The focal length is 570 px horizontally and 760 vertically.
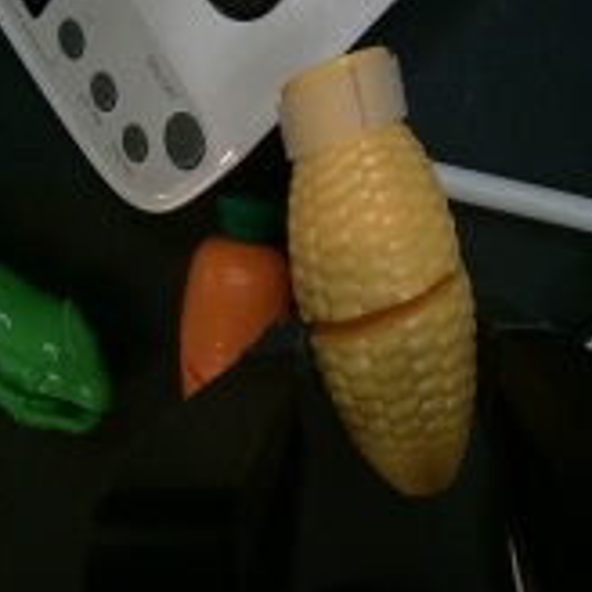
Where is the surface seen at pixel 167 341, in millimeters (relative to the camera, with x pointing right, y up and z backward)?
(-47, -12, -219)

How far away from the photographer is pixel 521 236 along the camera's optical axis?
195 millimetres

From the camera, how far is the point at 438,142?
0.624 feet

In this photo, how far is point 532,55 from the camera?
0.18 metres

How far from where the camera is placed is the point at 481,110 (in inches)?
7.33

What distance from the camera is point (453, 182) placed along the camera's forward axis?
184 mm

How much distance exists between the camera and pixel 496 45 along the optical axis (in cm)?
18.3

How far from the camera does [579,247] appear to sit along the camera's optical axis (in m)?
0.19

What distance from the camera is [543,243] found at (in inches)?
7.64

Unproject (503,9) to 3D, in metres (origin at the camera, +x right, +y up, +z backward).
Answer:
(0.070, 0.073, -0.181)

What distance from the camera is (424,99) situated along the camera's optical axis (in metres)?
0.19

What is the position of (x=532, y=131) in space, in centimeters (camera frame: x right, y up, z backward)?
(8.2, 4.3, -18.6)
